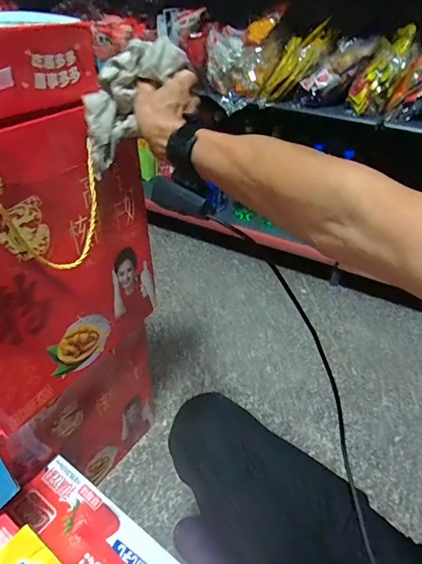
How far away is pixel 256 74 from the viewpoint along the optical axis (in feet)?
4.023

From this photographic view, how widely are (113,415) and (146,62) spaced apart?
729mm

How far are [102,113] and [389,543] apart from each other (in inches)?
23.37

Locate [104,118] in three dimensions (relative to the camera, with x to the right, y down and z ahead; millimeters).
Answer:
(-130, -198, 484)

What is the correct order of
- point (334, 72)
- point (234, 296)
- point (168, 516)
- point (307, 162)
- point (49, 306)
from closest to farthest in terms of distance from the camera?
point (307, 162) < point (49, 306) < point (168, 516) < point (334, 72) < point (234, 296)

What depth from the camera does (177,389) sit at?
1094mm

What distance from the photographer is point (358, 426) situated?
1.015m

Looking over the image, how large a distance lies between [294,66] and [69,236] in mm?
986

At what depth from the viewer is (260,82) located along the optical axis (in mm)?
1243

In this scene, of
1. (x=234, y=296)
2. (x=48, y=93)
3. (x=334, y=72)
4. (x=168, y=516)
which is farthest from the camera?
(x=234, y=296)

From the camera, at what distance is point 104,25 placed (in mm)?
1452

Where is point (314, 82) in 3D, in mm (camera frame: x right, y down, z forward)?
(308, -594, 1186)

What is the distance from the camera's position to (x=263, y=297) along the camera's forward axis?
53.77 inches

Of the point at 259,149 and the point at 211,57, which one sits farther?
the point at 211,57

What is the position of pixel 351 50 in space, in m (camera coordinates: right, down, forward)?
(0.387, -0.636, 1.095)

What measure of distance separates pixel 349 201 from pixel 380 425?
36.54 inches

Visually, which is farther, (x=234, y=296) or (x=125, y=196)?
(x=234, y=296)

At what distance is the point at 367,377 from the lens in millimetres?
1148

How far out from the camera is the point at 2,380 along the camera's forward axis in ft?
1.660

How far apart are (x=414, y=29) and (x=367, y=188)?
109.5cm

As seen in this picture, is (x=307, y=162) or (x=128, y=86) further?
(x=128, y=86)

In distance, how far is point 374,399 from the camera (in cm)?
108.3

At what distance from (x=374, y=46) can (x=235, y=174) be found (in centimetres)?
103.2
